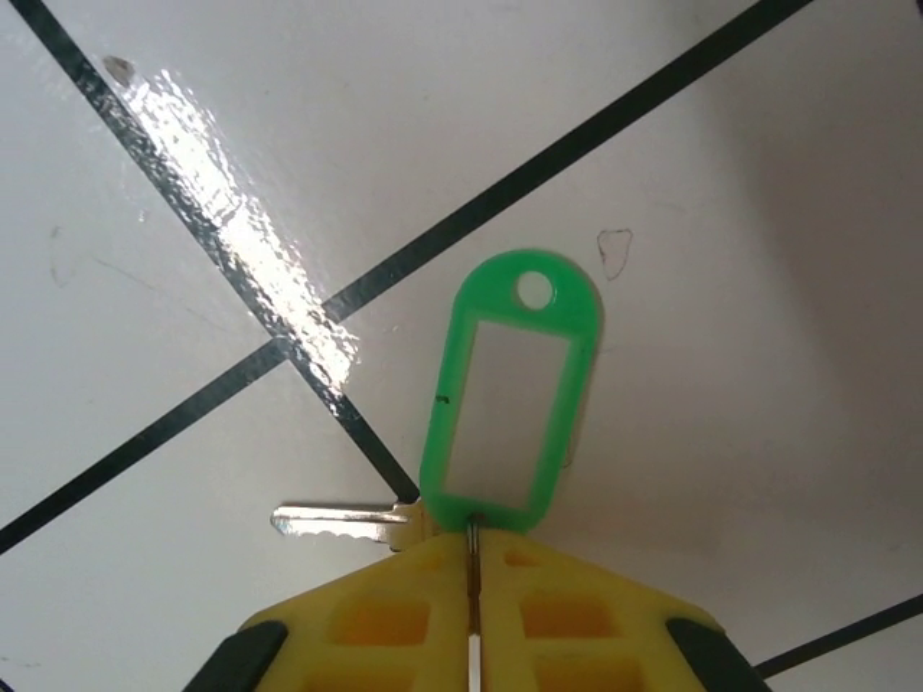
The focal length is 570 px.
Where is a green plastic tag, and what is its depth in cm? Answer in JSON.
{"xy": [488, 299], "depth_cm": 8.7}
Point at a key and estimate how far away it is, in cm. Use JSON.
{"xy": [398, 526], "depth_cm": 10.1}
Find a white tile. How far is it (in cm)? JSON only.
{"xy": [130, 590], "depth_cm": 10.9}
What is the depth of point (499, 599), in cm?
6.8
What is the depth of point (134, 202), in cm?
8.6
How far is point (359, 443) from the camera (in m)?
0.10
